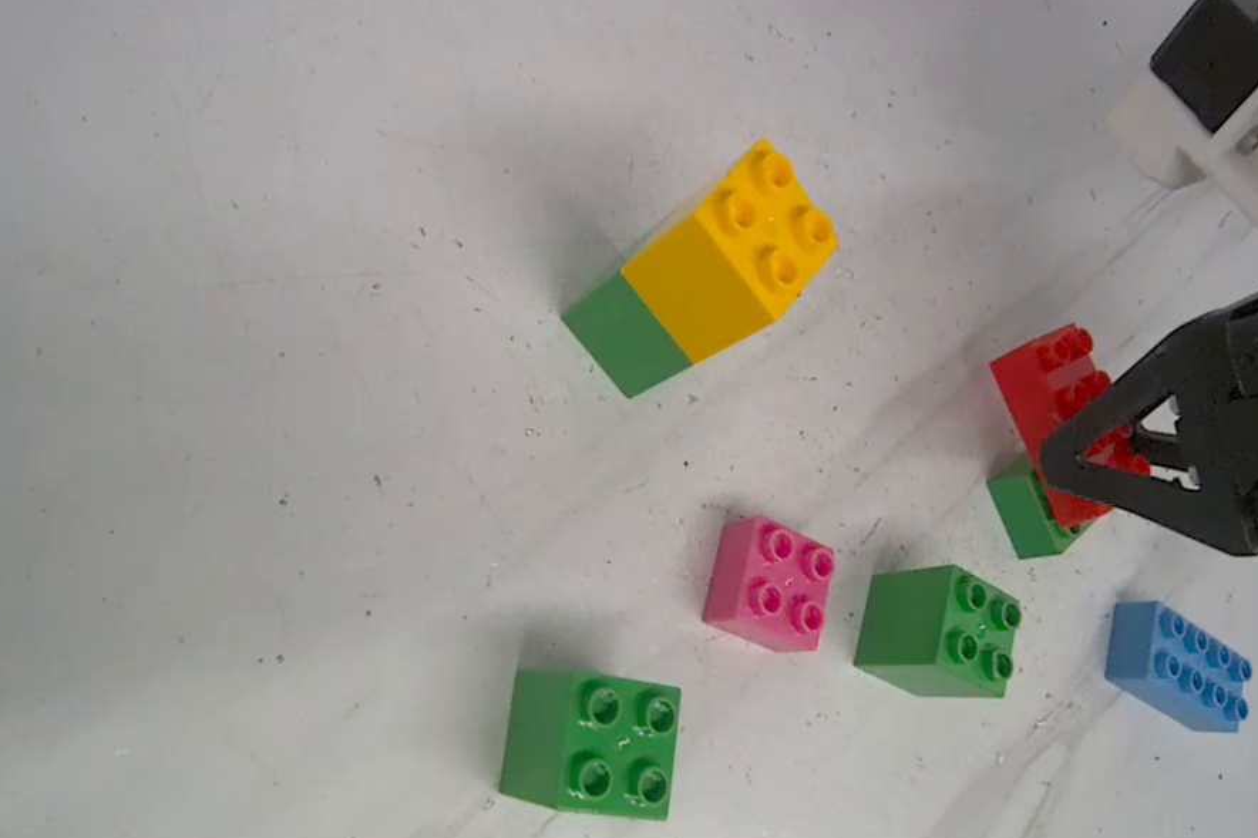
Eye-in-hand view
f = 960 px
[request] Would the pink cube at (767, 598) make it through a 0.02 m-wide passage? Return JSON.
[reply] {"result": false}
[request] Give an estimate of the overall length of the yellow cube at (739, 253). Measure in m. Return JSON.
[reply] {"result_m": 0.048}
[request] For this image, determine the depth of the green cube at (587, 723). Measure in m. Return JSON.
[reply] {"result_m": 0.230}
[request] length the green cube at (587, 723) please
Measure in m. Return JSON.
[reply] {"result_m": 0.044}
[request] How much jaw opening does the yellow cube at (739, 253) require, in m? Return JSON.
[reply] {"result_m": 0.032}
